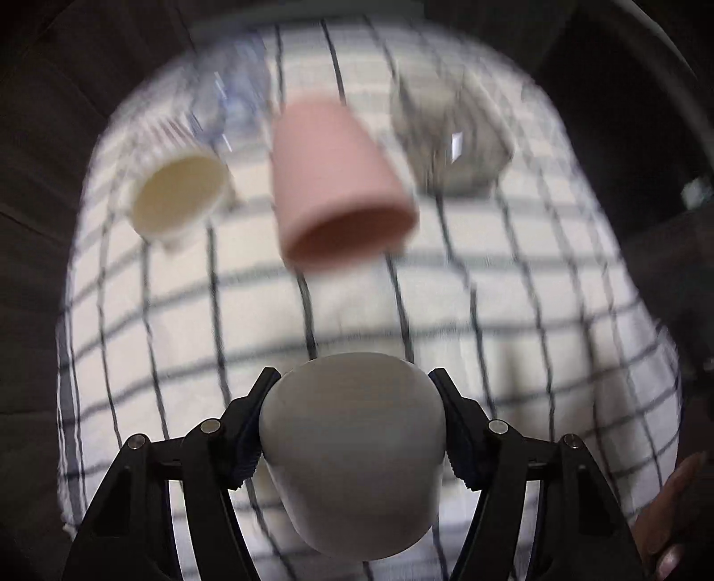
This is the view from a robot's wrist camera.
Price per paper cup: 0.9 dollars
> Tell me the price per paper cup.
0.9 dollars
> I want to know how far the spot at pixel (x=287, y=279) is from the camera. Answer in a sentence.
Measured from the camera, the spot at pixel (x=287, y=279) is 18.2 centimeters away.
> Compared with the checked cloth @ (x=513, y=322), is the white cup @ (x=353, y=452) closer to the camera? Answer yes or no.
yes
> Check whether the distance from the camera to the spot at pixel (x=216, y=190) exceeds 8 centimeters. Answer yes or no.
yes
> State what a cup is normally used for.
A cup is normally used for holding drinks.
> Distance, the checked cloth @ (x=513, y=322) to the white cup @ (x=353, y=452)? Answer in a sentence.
The checked cloth @ (x=513, y=322) and the white cup @ (x=353, y=452) are 17.2 centimeters apart.
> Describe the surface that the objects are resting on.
The objects are on a white cloth with a dark checked line pattern.
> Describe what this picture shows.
A black two-fingered gripper holds a whitish cup-like object above a checked cloth, with a pink cup, a pale cup with a striped outside and some blurry clear or greyish items further back.
